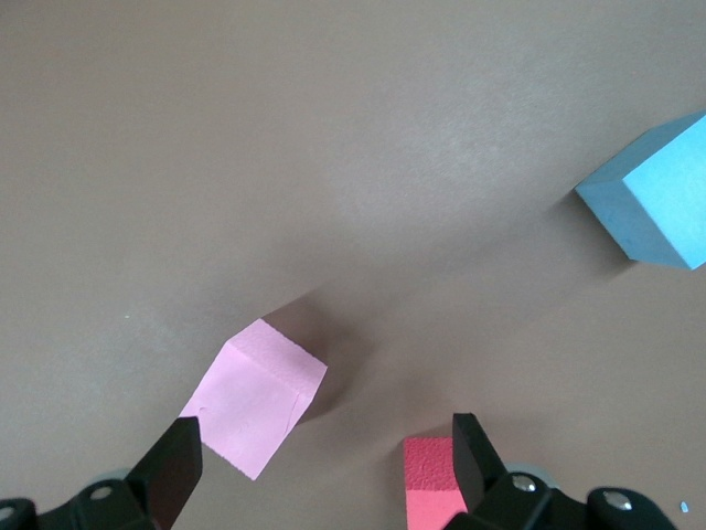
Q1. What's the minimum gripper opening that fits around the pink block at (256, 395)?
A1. Approx. 6.0cm

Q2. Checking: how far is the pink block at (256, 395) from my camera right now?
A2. Approx. 24.7cm

